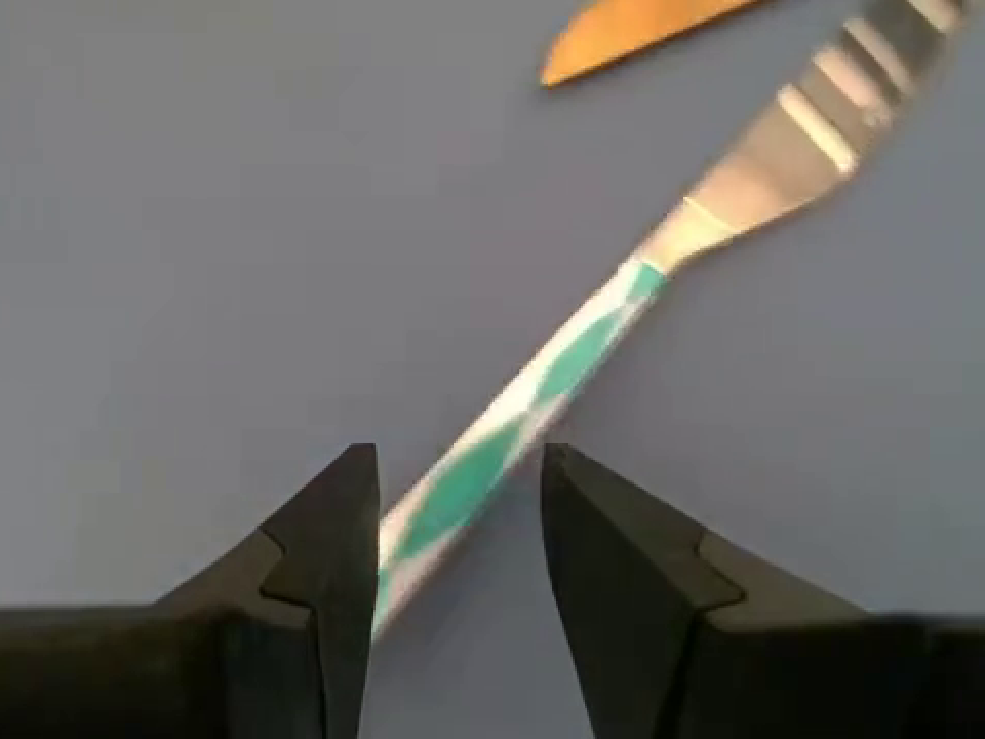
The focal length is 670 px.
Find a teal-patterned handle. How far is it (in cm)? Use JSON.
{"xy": [425, 524], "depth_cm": 12.6}
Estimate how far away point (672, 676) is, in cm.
6.6
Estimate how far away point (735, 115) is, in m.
0.127
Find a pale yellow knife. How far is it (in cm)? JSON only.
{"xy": [602, 44], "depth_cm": 13.3}
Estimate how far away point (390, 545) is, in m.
0.126
